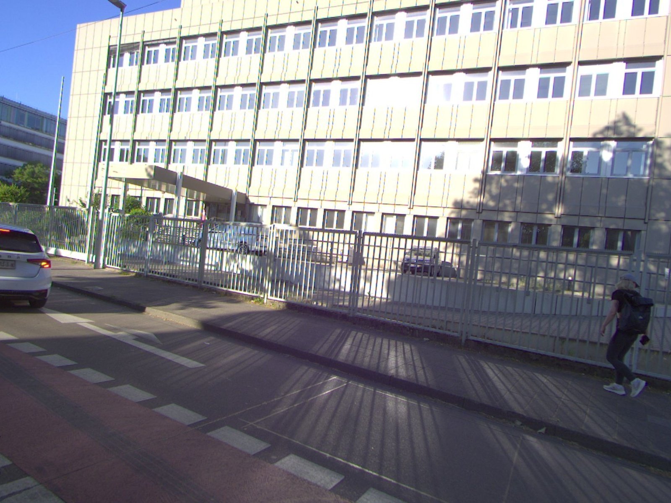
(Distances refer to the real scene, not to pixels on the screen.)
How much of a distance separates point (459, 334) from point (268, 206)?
1105 inches

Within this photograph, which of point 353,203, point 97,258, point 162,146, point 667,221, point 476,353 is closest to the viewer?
point 476,353

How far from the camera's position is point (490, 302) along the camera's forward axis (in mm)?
11993

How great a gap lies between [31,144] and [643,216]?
307 ft

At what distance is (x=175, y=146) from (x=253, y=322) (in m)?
35.3

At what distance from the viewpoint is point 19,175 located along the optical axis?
229 feet

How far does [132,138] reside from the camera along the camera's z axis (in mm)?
40621

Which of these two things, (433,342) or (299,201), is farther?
(299,201)

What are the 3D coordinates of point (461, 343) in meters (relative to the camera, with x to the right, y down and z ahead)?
(2.36, 1.66, 7.72)

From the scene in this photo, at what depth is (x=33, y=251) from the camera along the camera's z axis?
273 inches

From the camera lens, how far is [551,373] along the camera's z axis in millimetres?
6537

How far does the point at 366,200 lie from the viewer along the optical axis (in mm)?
30850

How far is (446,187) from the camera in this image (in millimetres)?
28807

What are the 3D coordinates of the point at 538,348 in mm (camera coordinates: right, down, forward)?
(3501, 1615, 7075)

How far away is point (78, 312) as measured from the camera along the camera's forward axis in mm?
7793

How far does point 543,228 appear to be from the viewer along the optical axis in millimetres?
26569

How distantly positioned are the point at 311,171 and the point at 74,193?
2766 centimetres

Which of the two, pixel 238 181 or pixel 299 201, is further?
pixel 238 181

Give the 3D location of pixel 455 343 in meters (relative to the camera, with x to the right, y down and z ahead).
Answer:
(2.27, 1.67, 7.76)

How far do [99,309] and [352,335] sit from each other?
512 cm

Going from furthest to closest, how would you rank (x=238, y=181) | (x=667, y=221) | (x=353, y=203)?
(x=238, y=181) → (x=353, y=203) → (x=667, y=221)

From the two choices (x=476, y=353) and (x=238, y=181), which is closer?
(x=476, y=353)

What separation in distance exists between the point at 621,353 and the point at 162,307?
830 centimetres
